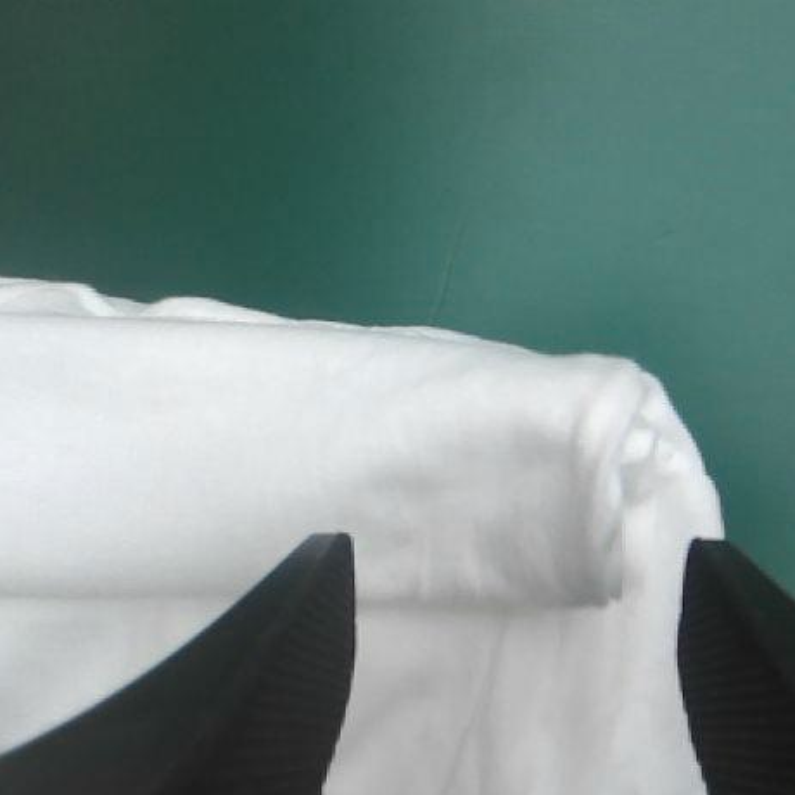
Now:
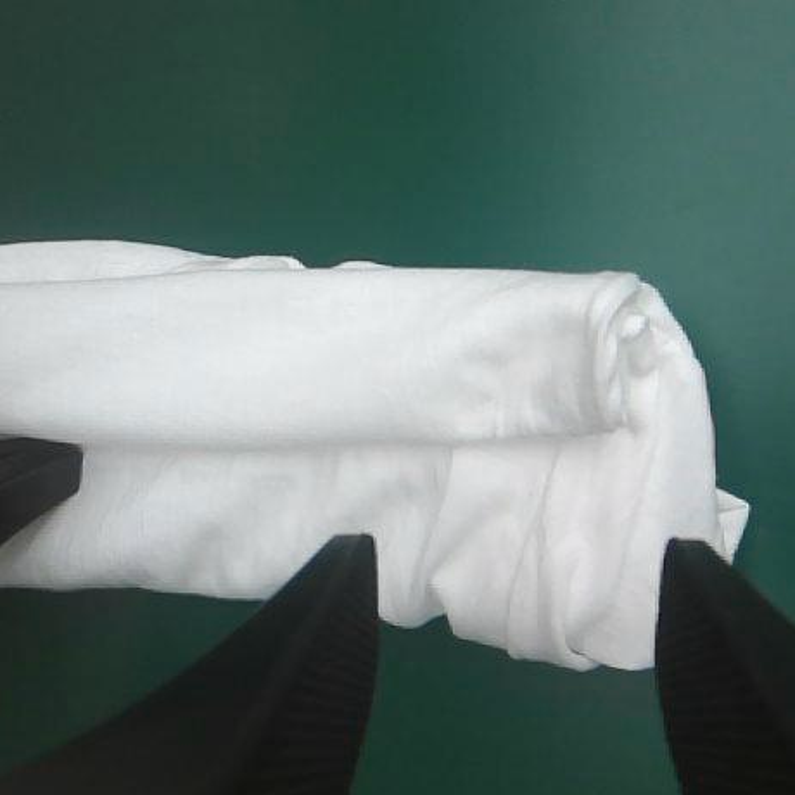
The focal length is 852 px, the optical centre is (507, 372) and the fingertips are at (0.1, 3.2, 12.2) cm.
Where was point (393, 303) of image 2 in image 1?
[253, 384]
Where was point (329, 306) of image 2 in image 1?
[151, 383]
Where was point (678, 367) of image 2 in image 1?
[685, 493]
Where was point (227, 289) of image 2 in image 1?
out of view
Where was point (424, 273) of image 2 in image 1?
[300, 336]
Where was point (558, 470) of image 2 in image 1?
[510, 639]
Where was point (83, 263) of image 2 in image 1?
out of view
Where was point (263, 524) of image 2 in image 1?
[55, 689]
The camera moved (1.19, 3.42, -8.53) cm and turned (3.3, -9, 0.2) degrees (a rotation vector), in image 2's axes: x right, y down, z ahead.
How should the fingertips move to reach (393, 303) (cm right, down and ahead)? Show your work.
Same point in image 1: (253, 384)
Lens distortion: small
With the camera's turn undone = (253, 384) rotated by (-3.3, 9, -0.2) degrees = (393, 433)
Shift in y = 433 - 303 = 130 px
Pixels from centre = 433 - 372 = 61 px
Depth = (focal length * move down - pixels from centre * move ahead) / shift = (852 * 3.42 - 61 * (-8.53)) / 130 = (2913.84 - (-520.33)) / 130 = 3434.17 / 130 = 26.4 cm
Right of the camera = (x - centre x) * depth / focal length = (393 - 507) * 26.4 / 852 = -3.5 cm
Down from the camera = (y - centre y) * depth / focal length = (303 - 372) * 26.4 / 852 = -2.1 cm
From the fingertips = (right, down, depth) - fingertips = (-3.5, -2.1, 26.4) - (0.1, 3.2, 12.2) = (-3.6, -5.3, 14.2) cm
If I closed now, would that point be between the fingertips? no
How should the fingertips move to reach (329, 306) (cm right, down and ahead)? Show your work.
Same point in image 1: (151, 383)
Lens distortion: small
With the camera's turn undone = (151, 383) rotated by (-3.3, 9, -0.2) degrees = (299, 431)
Shift in y = 431 - 306 = 125 px
Pixels from centre = 431 - 372 = 59 px
Depth = (focal length * move down - pixels from centre * move ahead) / shift = (852 * 3.42 - 59 * (-8.53)) / 125 = (2913.84 - (-503.27)) / 125 = 3417.11 / 125 = 27.3 cm
Right of the camera = (x - centre x) * depth / focal length = (329 - 507) * 27.3 / 852 = -5.7 cm
Down from the camera = (y - centre y) * depth / focal length = (306 - 372) * 27.3 / 852 = -2.1 cm
From the fingertips = (right, down, depth) - fingertips = (-5.7, -2.1, 27.3) - (0.1, 3.2, 12.2) = (-5.8, -5.3, 15.1) cm
If I closed now, would that point be between the fingertips? no
